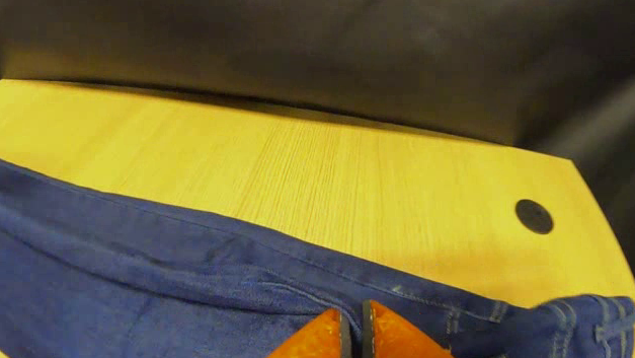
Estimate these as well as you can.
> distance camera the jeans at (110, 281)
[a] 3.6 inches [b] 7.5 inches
b
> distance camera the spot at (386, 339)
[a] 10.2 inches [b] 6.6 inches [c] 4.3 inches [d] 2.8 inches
c
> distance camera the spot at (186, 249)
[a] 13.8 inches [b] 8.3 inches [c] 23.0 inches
b
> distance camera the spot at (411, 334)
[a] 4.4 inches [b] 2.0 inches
a
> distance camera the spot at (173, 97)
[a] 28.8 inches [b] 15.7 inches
b
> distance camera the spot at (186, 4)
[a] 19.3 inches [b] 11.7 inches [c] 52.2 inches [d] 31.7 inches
b
